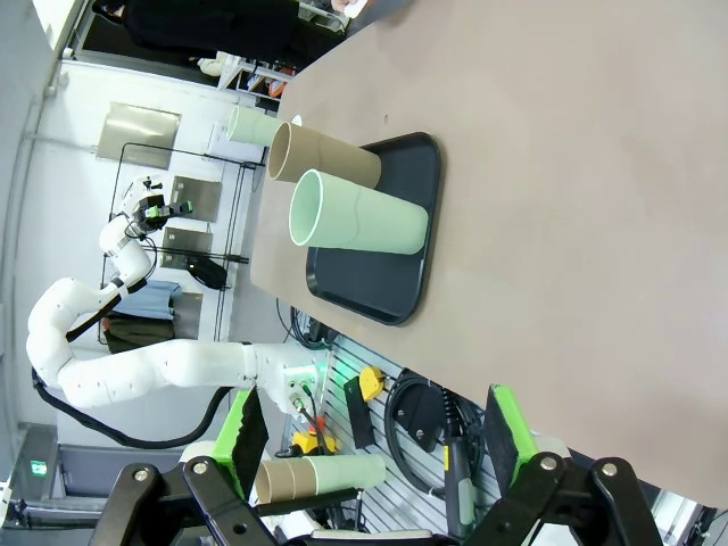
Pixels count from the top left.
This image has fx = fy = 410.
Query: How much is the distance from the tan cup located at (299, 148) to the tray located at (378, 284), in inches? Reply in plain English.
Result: The tan cup located at (299, 148) and the tray located at (378, 284) are 8.8 in apart.
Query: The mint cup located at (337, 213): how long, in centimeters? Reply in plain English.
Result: At its longest, the mint cup located at (337, 213) measures roughly 17.2 cm.
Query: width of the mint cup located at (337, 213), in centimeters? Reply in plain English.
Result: The estimated width of the mint cup located at (337, 213) is 7.2 cm.
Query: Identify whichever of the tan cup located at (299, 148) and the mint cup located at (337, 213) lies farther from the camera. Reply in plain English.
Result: Given the tan cup located at (299, 148) and the mint cup located at (337, 213), the farther one from the lens is the tan cup.
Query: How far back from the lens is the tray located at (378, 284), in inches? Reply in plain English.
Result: The tray located at (378, 284) is at a depth of 23.6 in.
